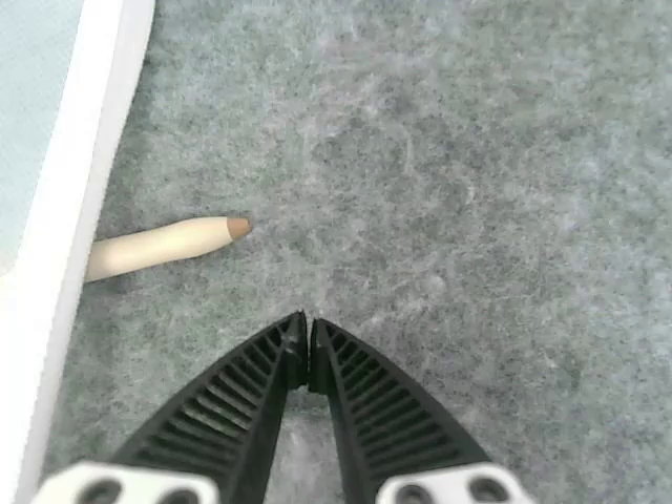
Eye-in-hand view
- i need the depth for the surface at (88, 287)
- 14.8cm.
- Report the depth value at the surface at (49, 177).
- 13.0cm.
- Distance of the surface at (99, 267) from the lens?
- 14.4cm.
